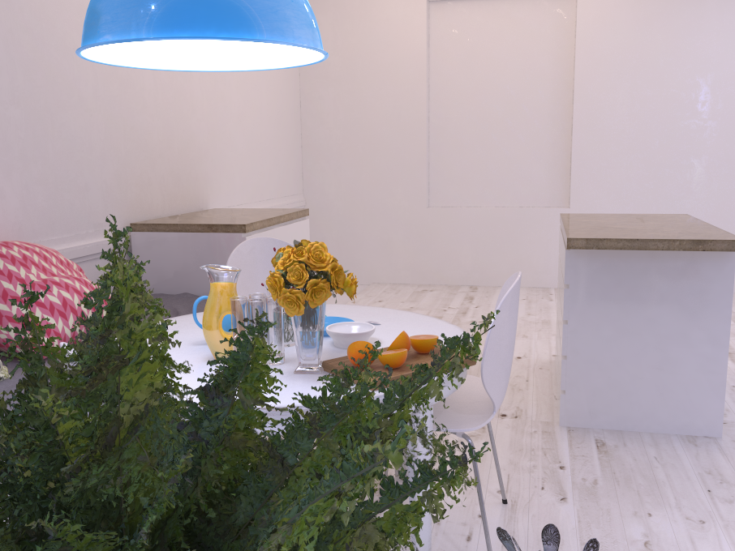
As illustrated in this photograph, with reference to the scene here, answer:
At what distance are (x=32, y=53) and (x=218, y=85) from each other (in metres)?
1.87

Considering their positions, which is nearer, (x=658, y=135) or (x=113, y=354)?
(x=113, y=354)

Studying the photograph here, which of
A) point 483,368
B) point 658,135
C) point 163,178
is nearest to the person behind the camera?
point 483,368

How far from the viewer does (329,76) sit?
21.1 ft

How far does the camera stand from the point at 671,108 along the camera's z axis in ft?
19.2

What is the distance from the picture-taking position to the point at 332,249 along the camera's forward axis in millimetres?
6707

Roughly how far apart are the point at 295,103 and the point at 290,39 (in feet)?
16.6

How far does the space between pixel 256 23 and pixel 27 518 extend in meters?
1.23

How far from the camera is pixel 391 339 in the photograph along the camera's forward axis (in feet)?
7.14

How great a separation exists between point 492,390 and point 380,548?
160 cm

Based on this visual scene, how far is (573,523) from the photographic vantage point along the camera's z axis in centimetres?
231

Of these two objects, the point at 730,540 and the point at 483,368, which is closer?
the point at 483,368

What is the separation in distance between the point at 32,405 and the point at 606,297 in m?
2.87

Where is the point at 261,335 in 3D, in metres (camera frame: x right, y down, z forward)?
(-0.09, 0.05, 0.60)

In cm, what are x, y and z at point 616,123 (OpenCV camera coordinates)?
(205, -125, 596)

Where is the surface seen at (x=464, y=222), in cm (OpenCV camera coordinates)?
(86, -47, 638)

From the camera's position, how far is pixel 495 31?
20.3ft

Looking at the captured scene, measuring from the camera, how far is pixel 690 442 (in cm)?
295

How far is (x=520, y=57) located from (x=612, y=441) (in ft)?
13.5

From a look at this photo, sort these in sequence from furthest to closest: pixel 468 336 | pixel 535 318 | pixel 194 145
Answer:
pixel 535 318
pixel 194 145
pixel 468 336

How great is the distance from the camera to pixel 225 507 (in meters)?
0.45

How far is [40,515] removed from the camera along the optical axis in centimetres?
42

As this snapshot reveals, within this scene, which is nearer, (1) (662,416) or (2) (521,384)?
(1) (662,416)
